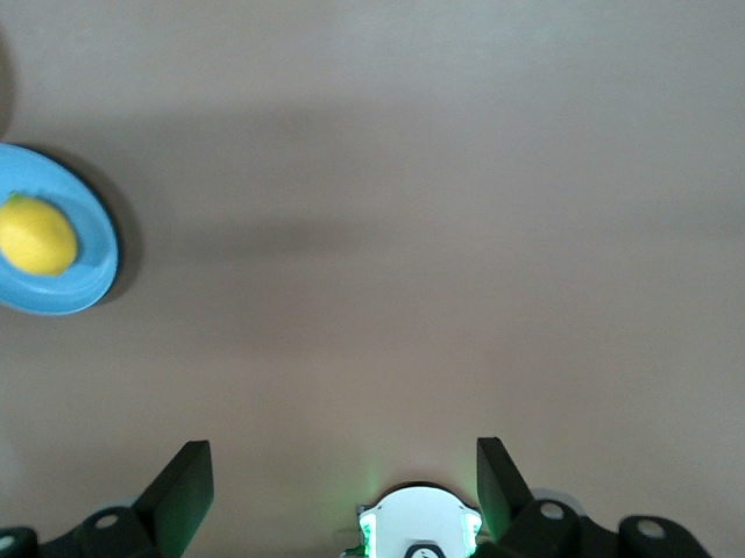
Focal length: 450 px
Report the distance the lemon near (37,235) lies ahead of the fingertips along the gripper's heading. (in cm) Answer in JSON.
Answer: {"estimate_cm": 29.4}
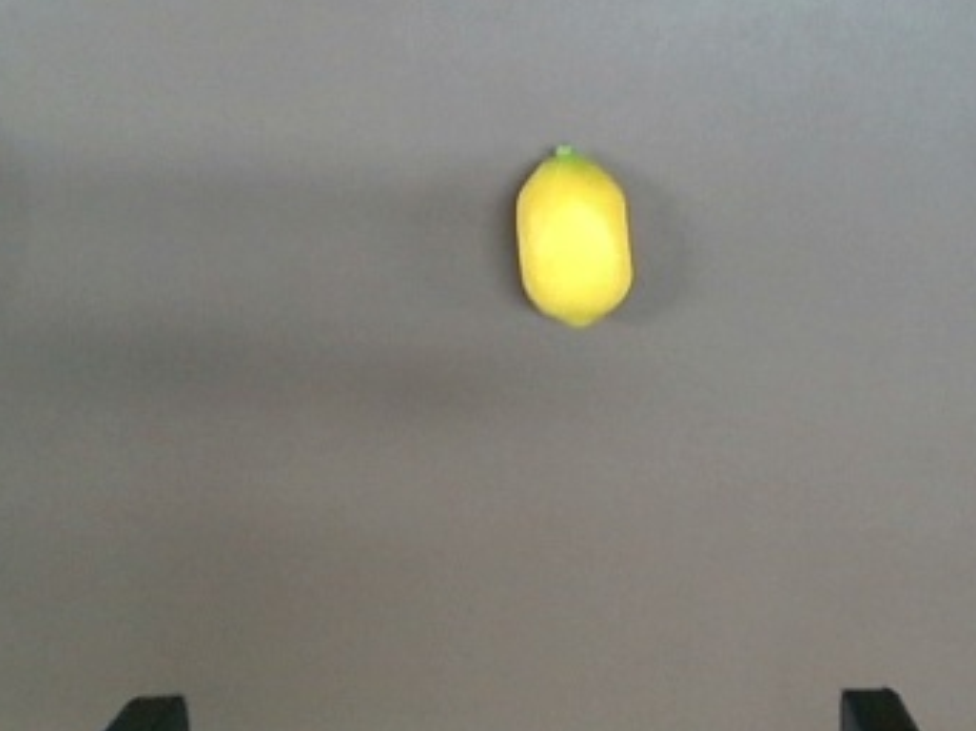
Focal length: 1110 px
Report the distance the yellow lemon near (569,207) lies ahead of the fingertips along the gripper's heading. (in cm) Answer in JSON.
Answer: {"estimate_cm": 38.7}
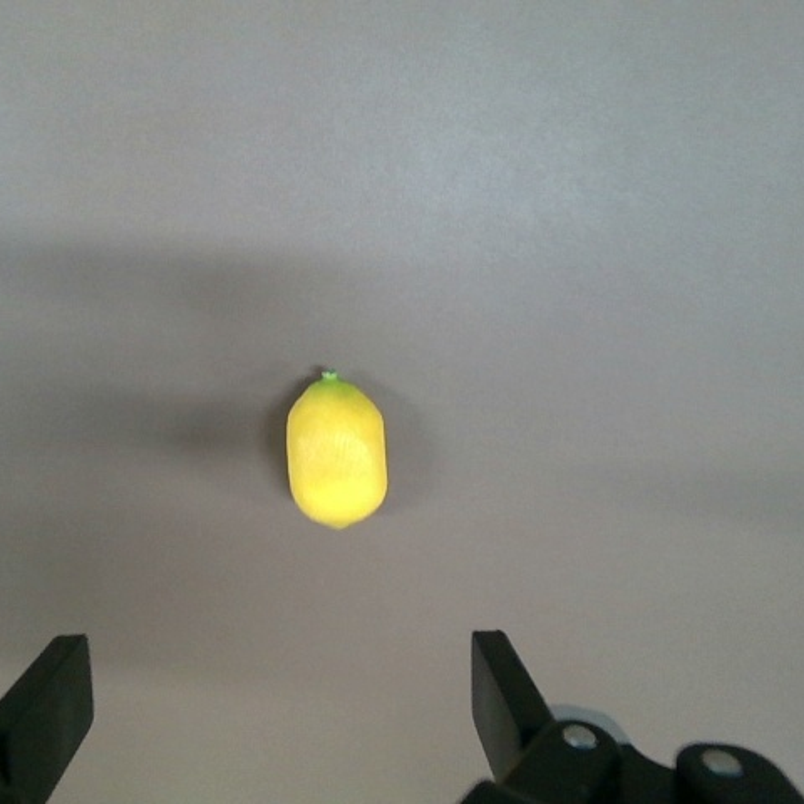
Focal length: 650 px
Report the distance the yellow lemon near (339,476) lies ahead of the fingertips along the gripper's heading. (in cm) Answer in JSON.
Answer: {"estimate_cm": 18.5}
